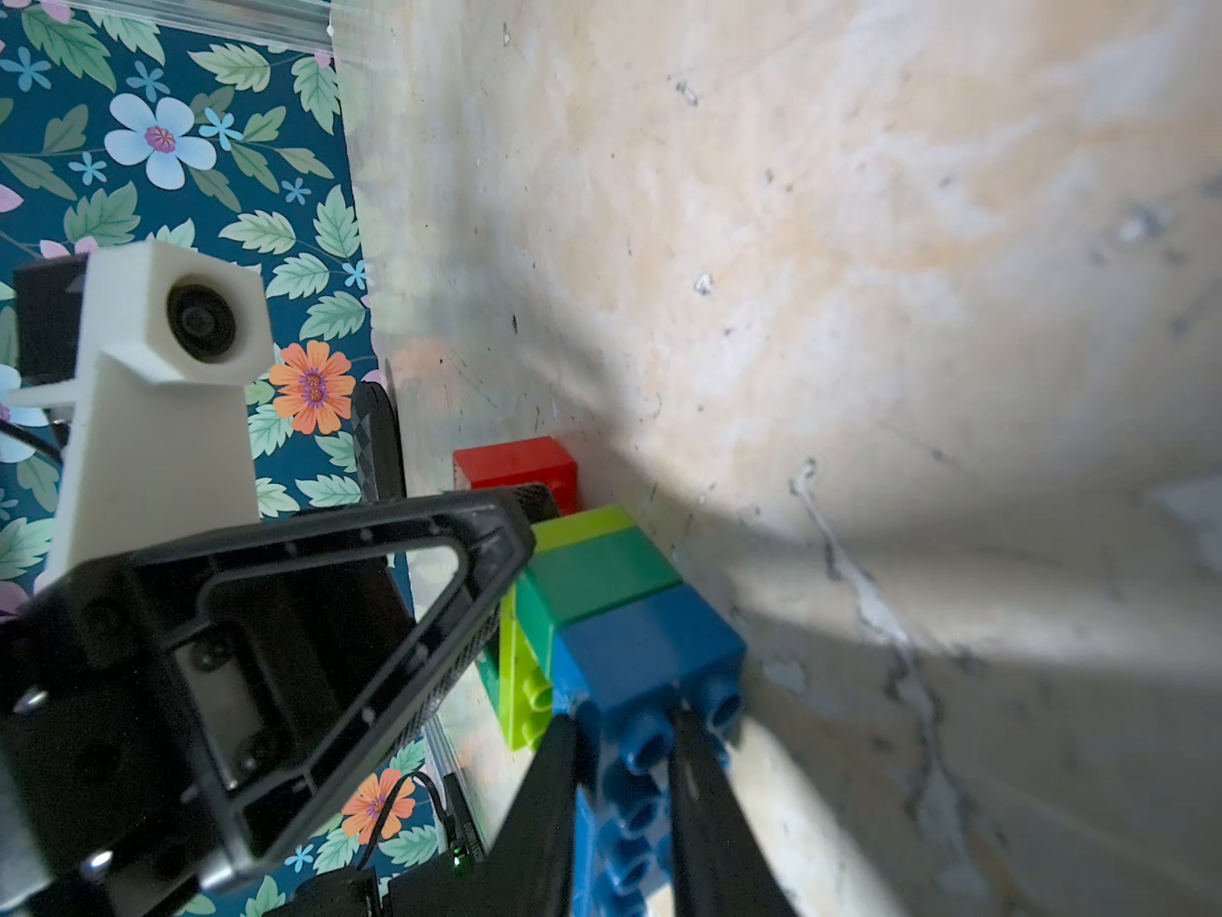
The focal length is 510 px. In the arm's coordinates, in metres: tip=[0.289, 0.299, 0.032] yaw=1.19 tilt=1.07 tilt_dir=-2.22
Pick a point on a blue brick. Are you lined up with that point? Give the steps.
Blue brick: pixel (638, 652)
Going straight down, the gripper lands at: (715, 694)
Gap right in the image ≈ 0.001 m
Gap up in the image ≈ 0.016 m
Image right, in the arm's axes = (cos(yaw), sin(yaw)) = (cos(1.19), sin(1.19)) = (0.372, 0.928)
Image up, in the arm's axes = (-sin(yaw), cos(yaw)) = (-0.928, 0.372)
Move = gap right * image right + gap up * image up = 0.001 * (0.372, 0.928) + 0.016 * (-0.928, 0.372) = (-0.014, 0.007) m
Target = tip + move = (0.289, 0.299) + (-0.014, 0.007) = (0.275, 0.306) m
Length of the move = sqrt((-0.014)^2 + 0.007^2) = 0.016 m
Lined up (within 0.02 m)? 0.016 < 0.02, so yes
